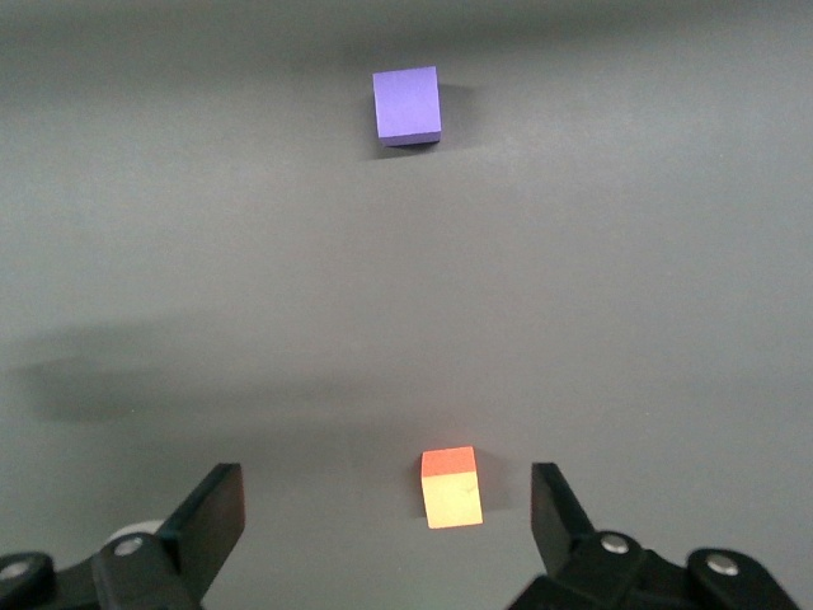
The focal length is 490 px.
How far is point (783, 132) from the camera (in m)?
0.509
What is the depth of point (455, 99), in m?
0.522
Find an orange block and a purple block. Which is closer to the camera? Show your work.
Orange block: pixel (450, 486), depth ≈ 53.4 cm
Purple block: pixel (408, 102), depth ≈ 46.6 cm
Compare the depths: 46.6 < 53.4
Answer: purple block
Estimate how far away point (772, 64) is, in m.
0.499
